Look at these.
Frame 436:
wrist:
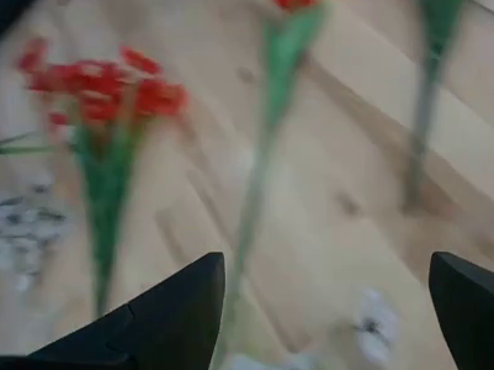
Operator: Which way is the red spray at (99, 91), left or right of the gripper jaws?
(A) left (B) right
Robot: (A)
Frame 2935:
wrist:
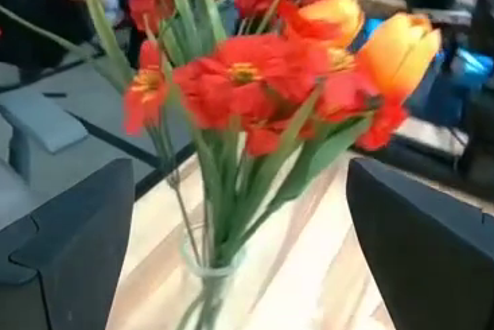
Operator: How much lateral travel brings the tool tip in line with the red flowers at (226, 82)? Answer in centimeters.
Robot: left by 0.3 cm
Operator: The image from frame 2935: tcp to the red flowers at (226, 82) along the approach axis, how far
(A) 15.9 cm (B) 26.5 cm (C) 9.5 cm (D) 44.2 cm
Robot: (C)
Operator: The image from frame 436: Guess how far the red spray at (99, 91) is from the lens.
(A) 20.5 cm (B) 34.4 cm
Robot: (B)
